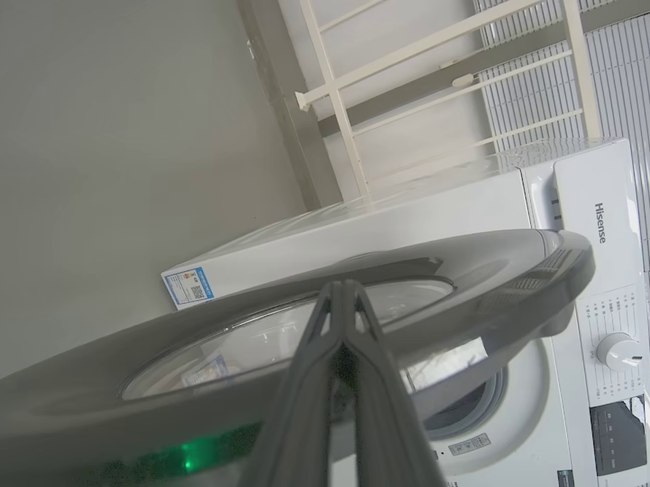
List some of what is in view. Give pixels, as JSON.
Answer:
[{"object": "machine", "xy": [382, 236]}, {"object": "white railing", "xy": [338, 104]}]

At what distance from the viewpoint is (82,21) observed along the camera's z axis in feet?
2.470

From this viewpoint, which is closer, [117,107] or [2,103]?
[2,103]

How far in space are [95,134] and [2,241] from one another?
11.94 inches

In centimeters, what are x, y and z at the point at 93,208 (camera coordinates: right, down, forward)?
(-45.4, -6.8, 66.7)

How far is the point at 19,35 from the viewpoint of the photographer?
620mm

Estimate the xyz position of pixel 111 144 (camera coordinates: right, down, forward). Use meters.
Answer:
(-0.465, -0.217, 0.745)

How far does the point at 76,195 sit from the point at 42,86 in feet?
0.703

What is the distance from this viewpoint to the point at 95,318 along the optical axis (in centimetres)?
62.1

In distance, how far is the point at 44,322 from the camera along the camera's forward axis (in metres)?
0.549

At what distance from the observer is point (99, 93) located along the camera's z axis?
754 millimetres

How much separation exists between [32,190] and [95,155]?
0.157 meters

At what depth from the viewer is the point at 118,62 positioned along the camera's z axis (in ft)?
2.694

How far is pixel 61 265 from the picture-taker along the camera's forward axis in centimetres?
59.9

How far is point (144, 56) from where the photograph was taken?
0.902 metres
